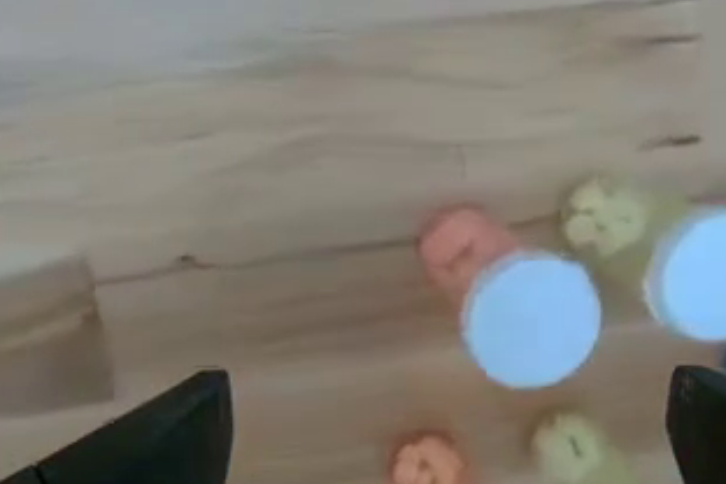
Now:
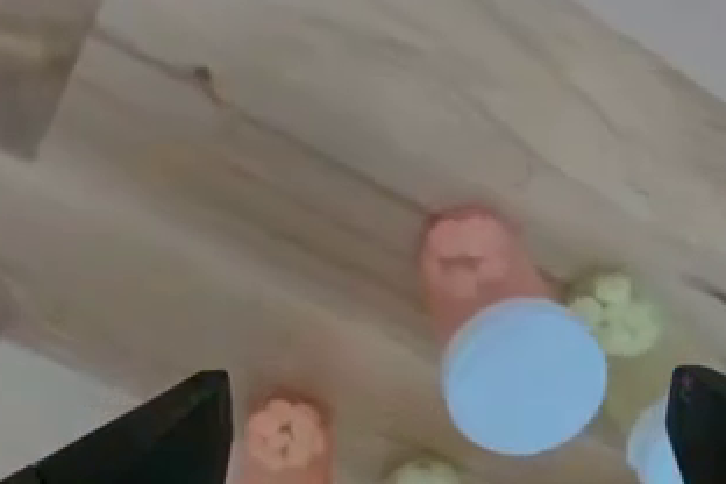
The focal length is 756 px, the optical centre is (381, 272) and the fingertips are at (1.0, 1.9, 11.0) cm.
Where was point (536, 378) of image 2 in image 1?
[537, 313]
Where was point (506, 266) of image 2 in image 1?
[489, 240]
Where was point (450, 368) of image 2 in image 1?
[472, 347]
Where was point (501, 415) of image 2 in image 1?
[533, 355]
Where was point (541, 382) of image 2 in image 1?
[543, 314]
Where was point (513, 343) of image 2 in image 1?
[503, 302]
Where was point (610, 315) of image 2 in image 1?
[600, 218]
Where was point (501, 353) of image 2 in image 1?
[500, 314]
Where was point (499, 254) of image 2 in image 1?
[481, 232]
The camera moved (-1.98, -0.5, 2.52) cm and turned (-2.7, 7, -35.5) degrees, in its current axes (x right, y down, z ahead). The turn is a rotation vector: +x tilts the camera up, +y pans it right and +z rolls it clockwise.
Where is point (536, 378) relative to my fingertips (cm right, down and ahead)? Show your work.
In image 1: (537, 313)
Lens distortion: small
Corrected for the turn = (537, 313) rotated by (2.7, -7, 35.5) degrees = (407, 333)
Disparity in x = 407 - 536 = -129 px
Pixels from centre = 407 - 381 = 26 px
Depth = (focal length * move right - pixels from centre * move ahead) / disparity = (756 * (-1.98) - 26 * 2.52) / (-129) = (-1496.88 - 65.52) / (-129) = -1562.4 / (-129) = 12.1 cm
Right of the camera = (x - centre x) * depth / focal length = (536 - 381) * 12.1 / 756 = 2.5 cm
Down from the camera = (y - centre y) * depth / focal length = (378 - 272) * 12.1 / 756 = 1.7 cm
Offset = (right, down, depth) - fingertips = (2.5, 1.7, 12.1) - (1.0, 1.9, 11.0) = (1.5, -0.2, 1.1) cm
Would closing now pinch that exact spot? maybe
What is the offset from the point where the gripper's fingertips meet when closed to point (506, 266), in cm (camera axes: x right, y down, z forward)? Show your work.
In image 1: (489, 240)
Lens distortion: small
Corrected for the turn = (489, 240) rotated by (2.7, -7, 35.5) degrees = (411, 247)
Disparity in x = 411 - 506 = -95 px
Pixels from centre = 411 - 381 = 30 px
Depth = (focal length * move right - pixels from centre * move ahead) / disparity = (756 * (-1.98) - 30 * 2.52) / (-95) = (-1496.88 - 75.6) / (-95) = -1572.48 / (-95) = 16.6 cm
Right of the camera = (x - centre x) * depth / focal length = (506 - 381) * 16.6 / 756 = 2.7 cm
Down from the camera = (y - centre y) * depth / focal length = (266 - 272) * 16.6 / 756 = -0.1 cm
Offset = (right, down, depth) - fingertips = (2.7, -0.1, 16.6) - (1.0, 1.9, 11.0) = (1.7, -2.0, 5.6) cm
Would closing now pinch that exact spot? no
